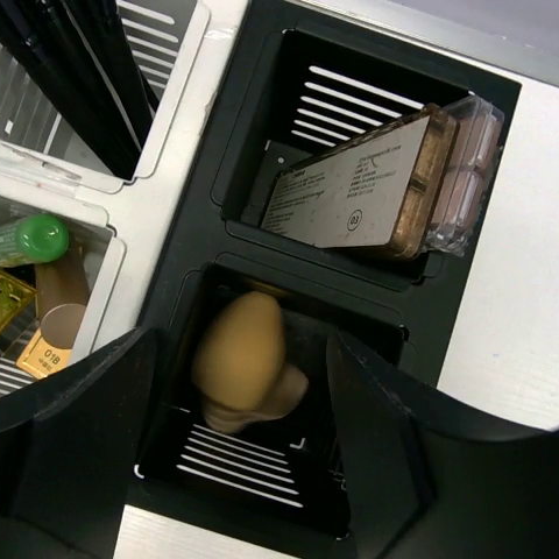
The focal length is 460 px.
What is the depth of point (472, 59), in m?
0.310
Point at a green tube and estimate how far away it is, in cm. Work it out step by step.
Position in the image: (35, 239)
Edge pixels: (21, 219), (26, 263)
Apparent size = √((26 - 21)² + (263 - 219)²) = 44 px
Real size ≈ 1.7 cm
Distance from the camera = focal length · real size / apparent size = 460 · 1.7 / 44 = 17.8 cm
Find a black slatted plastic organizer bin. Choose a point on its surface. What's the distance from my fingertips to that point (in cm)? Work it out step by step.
Where the fingertips would meet: at (240, 338), depth ≈ 14.9 cm
Black slatted plastic organizer bin: at (317, 76), depth ≈ 18.5 cm
Ahead = object depth - fingertip depth = 18.5 - 14.9 = 3.6 cm
Right of the fingertips ≈ 3.0 cm
Down from the fingertips ≈ -10.3 cm
Distance = √(ahead² + right² + down²) = √(3.6² + 3.0² + (-10.3)²) = 11.3 cm
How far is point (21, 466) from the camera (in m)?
0.068
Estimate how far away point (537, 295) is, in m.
0.294
